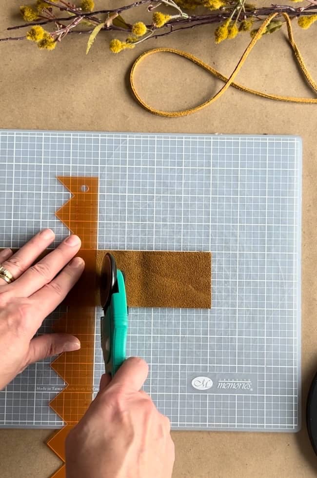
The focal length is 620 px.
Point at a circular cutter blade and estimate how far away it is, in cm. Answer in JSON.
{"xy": [107, 278], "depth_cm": 50.8}
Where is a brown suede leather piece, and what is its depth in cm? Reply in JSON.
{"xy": [164, 278], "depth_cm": 54.0}
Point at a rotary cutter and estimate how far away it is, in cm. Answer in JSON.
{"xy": [113, 315], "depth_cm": 48.2}
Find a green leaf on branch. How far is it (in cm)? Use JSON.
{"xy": [93, 36], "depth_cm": 51.0}
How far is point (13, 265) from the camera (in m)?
0.522
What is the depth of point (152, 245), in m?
0.546
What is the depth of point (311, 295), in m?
0.548
